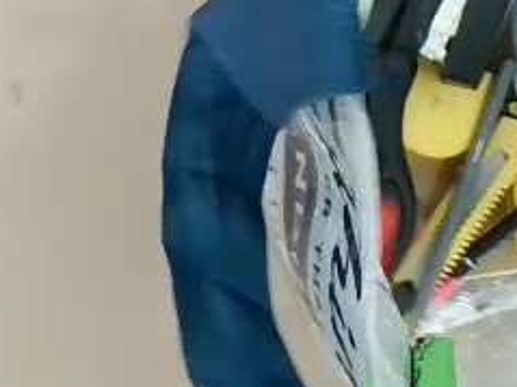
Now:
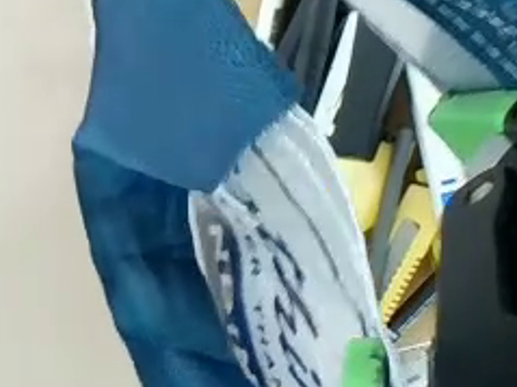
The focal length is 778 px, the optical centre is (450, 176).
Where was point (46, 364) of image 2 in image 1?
[116, 289]
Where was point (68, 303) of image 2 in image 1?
[145, 228]
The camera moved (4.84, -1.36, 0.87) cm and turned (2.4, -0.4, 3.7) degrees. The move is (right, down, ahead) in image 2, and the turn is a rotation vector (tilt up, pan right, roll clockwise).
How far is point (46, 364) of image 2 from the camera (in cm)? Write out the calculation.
In image 1: (116, 289)
Lens distortion: too large to triangulate
Depth ≈ 37.8 cm
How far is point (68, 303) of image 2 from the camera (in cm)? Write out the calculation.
In image 1: (145, 228)
Lens distortion: too large to triangulate
Depth ≈ 37.7 cm
